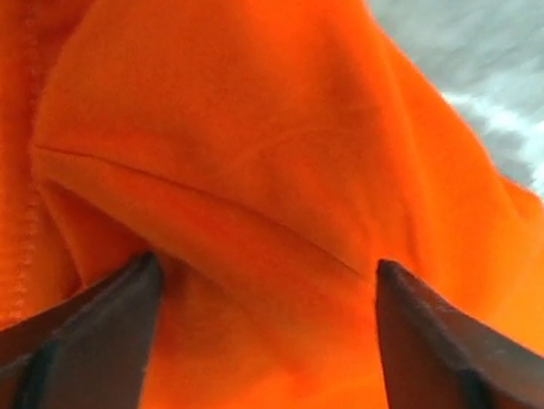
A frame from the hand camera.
Input: Out of pixel [300, 2] and pixel [168, 400], which is closer in?
Output: pixel [300, 2]
Input: Measure how far pixel [223, 286] and pixel [2, 357] are from each other. [metres] Leave out the unit.
Output: 0.069
Input: What distance separates pixel [168, 400] from pixel [322, 389] in metres? Leave out the unit.
Output: 0.044
